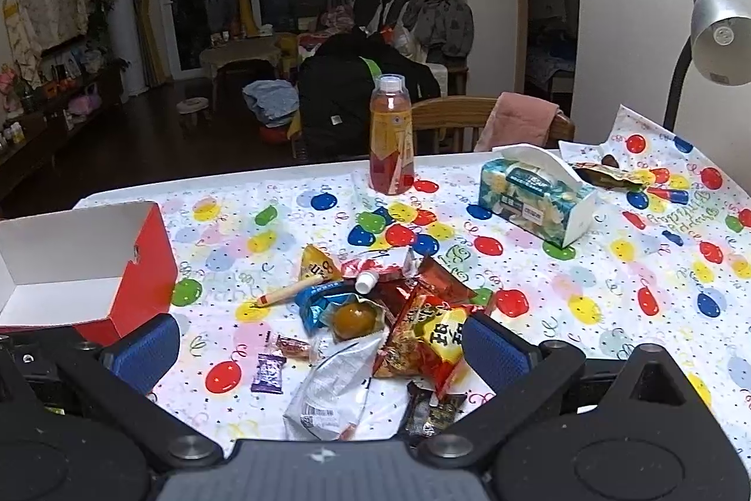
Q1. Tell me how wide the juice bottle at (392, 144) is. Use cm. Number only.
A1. 6.7

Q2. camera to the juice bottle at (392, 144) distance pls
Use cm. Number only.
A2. 65.1

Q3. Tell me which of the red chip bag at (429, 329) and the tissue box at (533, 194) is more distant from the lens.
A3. tissue box

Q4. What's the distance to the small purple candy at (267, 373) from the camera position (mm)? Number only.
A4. 402

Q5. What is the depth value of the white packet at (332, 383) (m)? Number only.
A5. 0.366

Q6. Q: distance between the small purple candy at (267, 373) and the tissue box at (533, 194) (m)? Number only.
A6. 0.404

